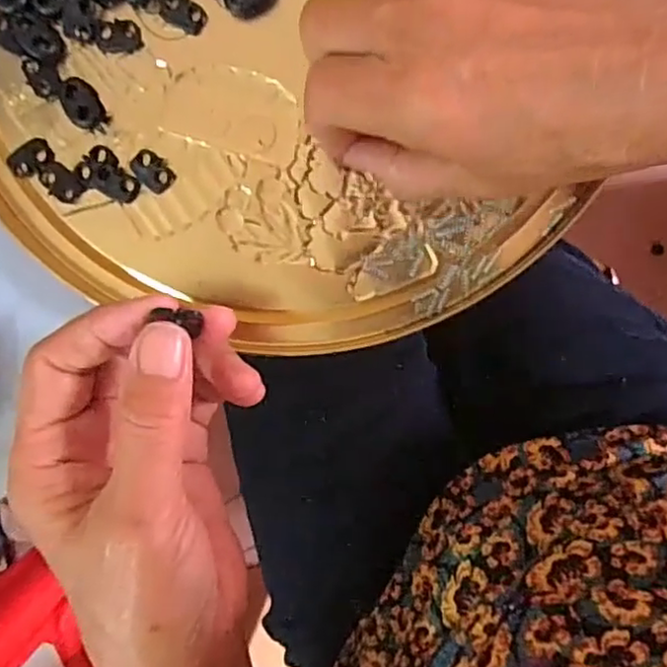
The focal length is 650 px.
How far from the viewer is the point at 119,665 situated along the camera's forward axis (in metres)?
0.21

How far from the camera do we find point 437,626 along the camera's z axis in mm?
318

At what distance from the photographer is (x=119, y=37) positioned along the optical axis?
26.8 centimetres

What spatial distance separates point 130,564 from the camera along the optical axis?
199 millimetres

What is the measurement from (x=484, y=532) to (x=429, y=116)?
8.42 inches

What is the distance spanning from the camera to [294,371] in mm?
419

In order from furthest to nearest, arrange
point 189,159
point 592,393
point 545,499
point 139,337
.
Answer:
point 592,393, point 545,499, point 189,159, point 139,337

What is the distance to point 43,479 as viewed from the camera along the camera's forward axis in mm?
210

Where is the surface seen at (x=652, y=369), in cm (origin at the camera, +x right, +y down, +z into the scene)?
(19.0, 2.1, 38.4)

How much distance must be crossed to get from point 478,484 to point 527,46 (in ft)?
0.79

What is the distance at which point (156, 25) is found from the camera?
0.874 feet

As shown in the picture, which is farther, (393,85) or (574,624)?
(574,624)

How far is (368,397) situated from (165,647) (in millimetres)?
233

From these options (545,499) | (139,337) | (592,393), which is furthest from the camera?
(592,393)

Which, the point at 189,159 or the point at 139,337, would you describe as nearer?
the point at 139,337

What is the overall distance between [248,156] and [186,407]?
0.11m

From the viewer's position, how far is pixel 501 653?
0.25m

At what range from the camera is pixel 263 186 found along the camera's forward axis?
27.0 centimetres

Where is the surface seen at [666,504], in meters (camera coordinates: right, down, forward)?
(0.147, 0.075, 0.286)

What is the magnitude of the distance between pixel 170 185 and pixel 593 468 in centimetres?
24.7

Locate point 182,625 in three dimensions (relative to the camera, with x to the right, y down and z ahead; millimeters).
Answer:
(-48, 93, 211)

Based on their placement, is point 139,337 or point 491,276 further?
point 491,276

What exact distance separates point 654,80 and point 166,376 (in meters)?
0.17
